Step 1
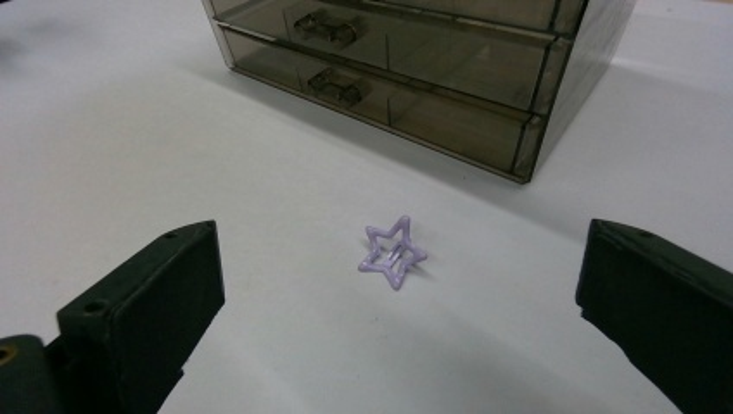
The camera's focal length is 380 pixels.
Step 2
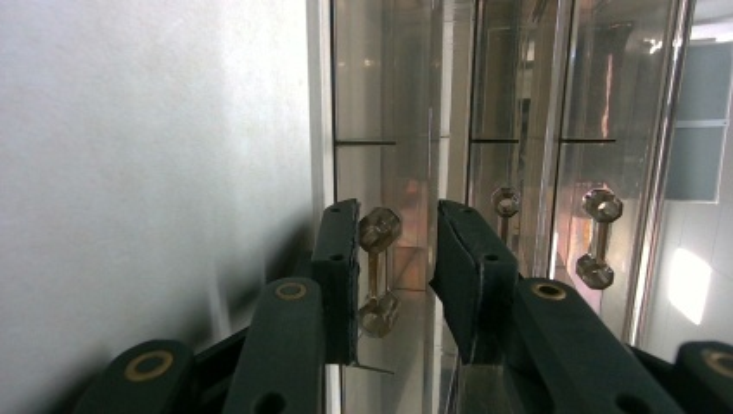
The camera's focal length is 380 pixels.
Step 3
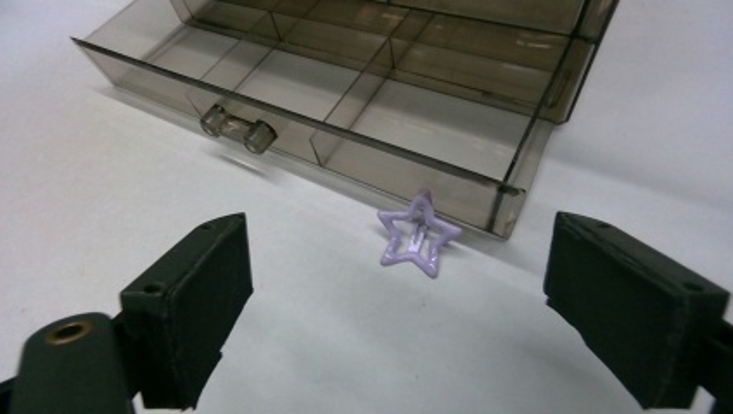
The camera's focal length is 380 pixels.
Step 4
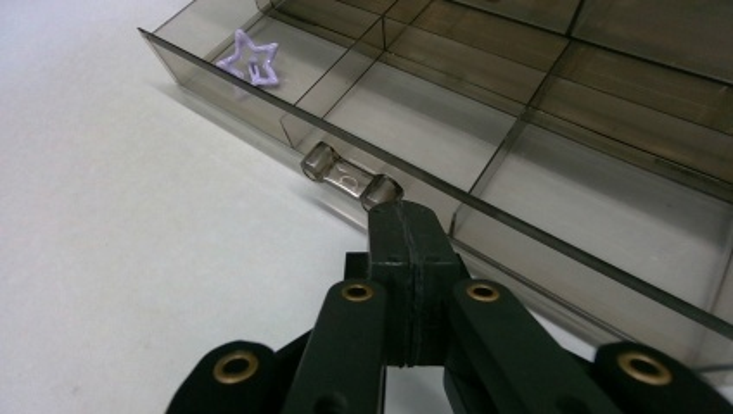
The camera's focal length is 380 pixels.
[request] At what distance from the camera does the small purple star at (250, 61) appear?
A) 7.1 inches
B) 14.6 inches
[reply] A)
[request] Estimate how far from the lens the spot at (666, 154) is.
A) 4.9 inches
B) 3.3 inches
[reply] A)
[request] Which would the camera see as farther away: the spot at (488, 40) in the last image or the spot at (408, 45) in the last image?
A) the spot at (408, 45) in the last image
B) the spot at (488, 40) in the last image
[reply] A)
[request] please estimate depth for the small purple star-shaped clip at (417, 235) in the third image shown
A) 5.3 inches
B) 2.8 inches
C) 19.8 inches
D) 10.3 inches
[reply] A)
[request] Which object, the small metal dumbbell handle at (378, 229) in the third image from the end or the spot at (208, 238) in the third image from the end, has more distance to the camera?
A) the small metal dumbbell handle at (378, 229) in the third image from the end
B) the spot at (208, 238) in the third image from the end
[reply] A)
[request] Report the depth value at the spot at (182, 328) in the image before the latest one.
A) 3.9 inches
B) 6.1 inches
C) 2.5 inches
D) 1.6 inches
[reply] C)
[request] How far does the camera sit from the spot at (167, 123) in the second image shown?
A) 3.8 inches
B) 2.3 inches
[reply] B)
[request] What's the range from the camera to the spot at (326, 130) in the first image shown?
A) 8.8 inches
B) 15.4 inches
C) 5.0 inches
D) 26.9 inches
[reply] A)
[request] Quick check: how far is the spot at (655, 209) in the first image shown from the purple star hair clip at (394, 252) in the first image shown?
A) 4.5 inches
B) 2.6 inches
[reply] A)
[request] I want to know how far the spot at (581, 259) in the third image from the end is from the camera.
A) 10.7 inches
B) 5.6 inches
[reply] B)
